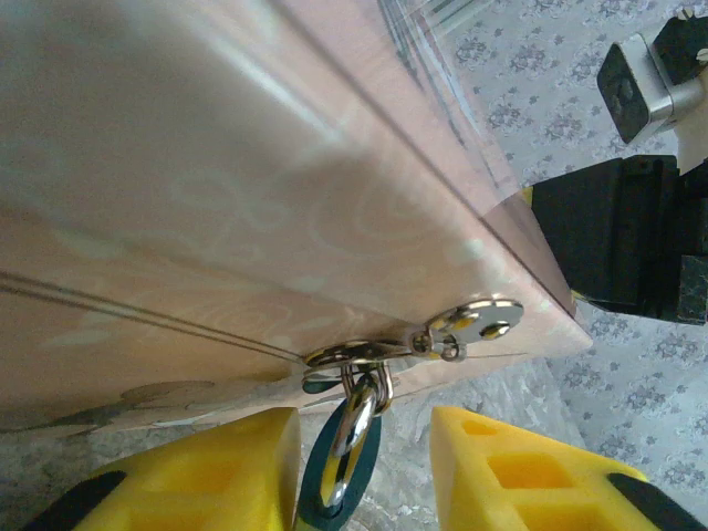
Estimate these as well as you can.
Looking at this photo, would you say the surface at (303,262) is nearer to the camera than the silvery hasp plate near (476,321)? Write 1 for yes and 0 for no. 1
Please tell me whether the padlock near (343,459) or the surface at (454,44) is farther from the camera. The surface at (454,44) is the farther one.
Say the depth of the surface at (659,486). It's 62.3 cm away.
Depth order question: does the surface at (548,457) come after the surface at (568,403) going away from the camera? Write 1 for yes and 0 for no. 0
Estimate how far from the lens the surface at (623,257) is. It's roughly 17.9 cm from the lens.
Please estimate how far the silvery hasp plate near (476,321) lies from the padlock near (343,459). Best guess: 3.9 cm.
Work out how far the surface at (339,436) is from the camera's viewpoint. The camera is 8.8 cm from the surface at (339,436).
